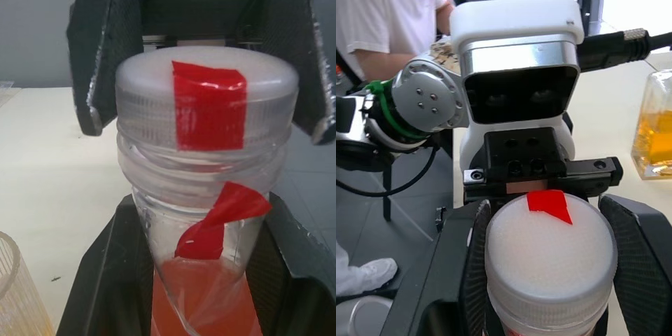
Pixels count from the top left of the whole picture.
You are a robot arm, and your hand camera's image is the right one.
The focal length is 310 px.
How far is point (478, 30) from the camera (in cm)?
10.3
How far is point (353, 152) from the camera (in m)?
0.29
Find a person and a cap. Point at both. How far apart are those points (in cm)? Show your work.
Person: pixel (382, 30), depth: about 83.2 cm
Cap: pixel (549, 251), depth: about 8.4 cm
Gap in the image plane: about 57.3 cm
Depth gap = 83.2 - 8.4 = 74.8 cm
Straight-line distance = sqrt(gap in the image plane^2 + depth gap^2) = sqrt(57.3^2 + 74.8^2) = 94.2 cm
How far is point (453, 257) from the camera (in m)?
0.07
